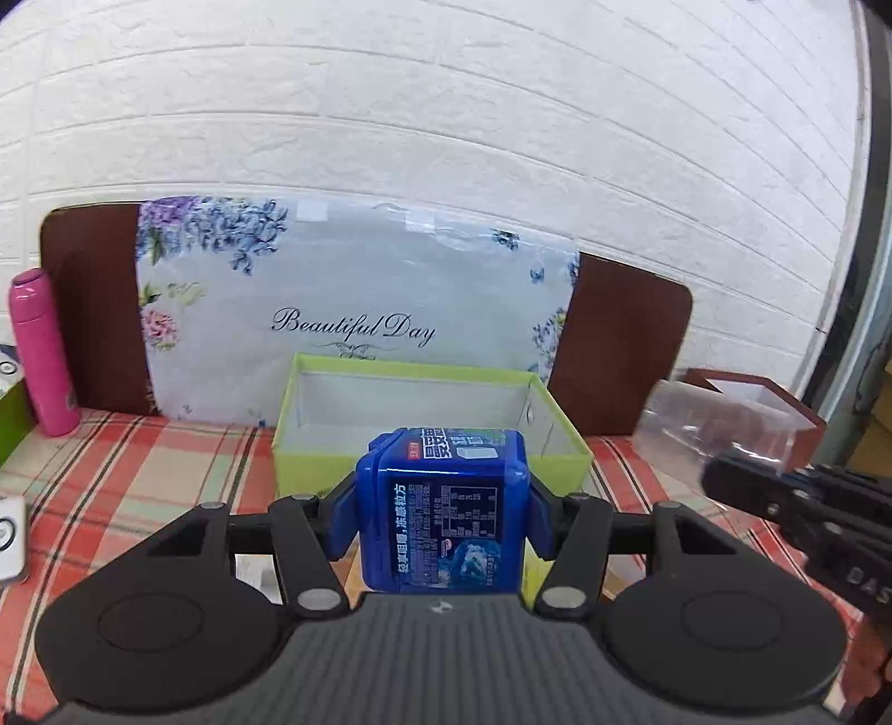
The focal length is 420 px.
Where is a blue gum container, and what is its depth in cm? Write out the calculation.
Position in the image: (444, 497)
Edges: (358, 510), (526, 510)
Apparent size = 526 − 358 = 168 px
Physical size ≈ 5.1 cm
Distance from the camera = focal length × physical size / apparent size = 420 × 5.1 / 168 = 12.8 cm
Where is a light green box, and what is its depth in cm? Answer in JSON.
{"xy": [339, 404], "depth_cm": 46.1}
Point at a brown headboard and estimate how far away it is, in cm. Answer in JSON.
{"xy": [627, 315], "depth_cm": 48.9}
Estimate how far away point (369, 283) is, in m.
0.408
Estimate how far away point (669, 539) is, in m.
0.075
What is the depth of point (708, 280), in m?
0.517
